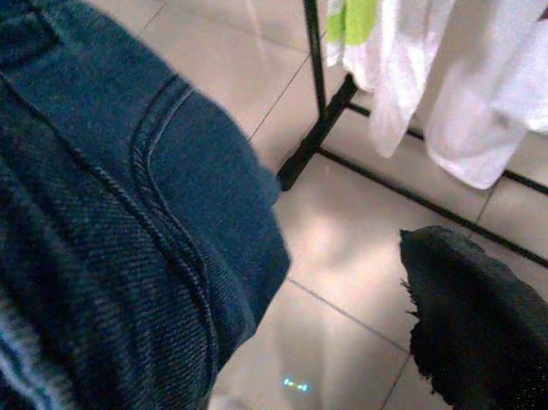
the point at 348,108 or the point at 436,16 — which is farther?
the point at 348,108

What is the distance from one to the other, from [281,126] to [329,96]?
5.92 inches

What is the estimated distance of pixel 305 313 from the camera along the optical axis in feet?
2.46

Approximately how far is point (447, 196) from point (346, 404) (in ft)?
1.49

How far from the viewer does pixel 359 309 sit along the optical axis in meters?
0.73

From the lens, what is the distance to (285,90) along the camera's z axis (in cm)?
91.2

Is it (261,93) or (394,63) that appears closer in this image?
(394,63)

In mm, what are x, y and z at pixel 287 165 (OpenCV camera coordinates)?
(31, -91, 855)

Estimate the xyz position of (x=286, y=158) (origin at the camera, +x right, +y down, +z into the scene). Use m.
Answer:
(0.029, -0.106, 0.854)

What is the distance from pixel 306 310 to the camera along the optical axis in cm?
75.2

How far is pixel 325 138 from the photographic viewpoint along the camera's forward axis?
879 mm

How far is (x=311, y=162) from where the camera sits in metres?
0.86

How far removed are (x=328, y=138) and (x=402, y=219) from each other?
26.1 cm

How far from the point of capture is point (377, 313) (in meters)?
0.72

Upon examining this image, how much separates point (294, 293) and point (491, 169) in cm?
42.7

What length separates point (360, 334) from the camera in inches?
28.19

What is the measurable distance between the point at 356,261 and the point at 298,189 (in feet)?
0.68

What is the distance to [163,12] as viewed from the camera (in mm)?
1087

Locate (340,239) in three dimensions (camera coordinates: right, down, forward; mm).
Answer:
(140, 72, 778)

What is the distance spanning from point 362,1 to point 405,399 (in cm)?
66.8

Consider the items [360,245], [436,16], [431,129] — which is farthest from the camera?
[360,245]

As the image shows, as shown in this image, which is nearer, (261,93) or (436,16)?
(436,16)

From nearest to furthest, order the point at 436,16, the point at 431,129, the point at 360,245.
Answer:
the point at 436,16
the point at 431,129
the point at 360,245
